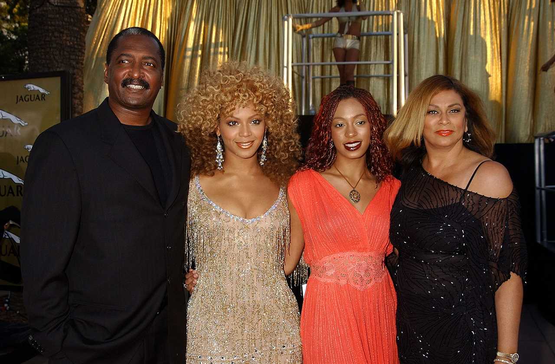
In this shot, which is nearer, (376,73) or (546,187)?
(546,187)

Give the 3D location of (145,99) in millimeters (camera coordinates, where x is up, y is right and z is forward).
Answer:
(356, -572, 2129)

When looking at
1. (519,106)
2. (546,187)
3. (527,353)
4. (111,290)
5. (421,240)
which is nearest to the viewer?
(111,290)

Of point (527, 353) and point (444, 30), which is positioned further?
point (444, 30)

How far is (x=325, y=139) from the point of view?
262 centimetres

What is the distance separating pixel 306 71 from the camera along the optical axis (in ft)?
25.1

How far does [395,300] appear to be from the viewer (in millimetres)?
2484

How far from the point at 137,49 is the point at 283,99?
846mm

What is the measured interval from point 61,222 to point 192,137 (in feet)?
2.92

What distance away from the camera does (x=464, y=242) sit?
2191 mm

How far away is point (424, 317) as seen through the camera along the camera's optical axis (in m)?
2.25

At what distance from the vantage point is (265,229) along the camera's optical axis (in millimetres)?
2363

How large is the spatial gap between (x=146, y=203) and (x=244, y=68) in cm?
105

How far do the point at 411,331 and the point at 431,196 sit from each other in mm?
635

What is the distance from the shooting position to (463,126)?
7.84ft

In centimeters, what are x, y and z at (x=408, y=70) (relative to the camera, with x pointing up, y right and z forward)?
(167, 197, 739)

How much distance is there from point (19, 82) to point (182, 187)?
2712 mm

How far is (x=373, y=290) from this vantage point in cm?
240

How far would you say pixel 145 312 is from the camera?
1978mm

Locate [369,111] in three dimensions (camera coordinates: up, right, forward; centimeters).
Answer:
(37, 48, 257)

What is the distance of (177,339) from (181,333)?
0.04 metres

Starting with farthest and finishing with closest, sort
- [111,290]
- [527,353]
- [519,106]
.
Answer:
[519,106] > [527,353] > [111,290]

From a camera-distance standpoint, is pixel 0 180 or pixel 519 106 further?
pixel 519 106
